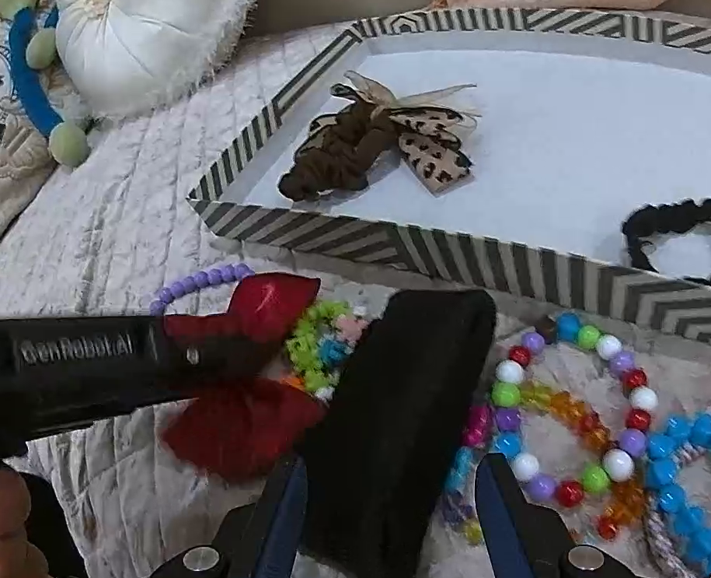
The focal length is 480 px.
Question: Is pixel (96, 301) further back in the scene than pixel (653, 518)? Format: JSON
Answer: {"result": true}

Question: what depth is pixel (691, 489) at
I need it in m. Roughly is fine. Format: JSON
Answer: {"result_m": 0.12}

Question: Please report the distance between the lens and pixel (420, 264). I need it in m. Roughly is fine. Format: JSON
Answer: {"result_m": 0.21}

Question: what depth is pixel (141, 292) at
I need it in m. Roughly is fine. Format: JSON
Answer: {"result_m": 0.30}

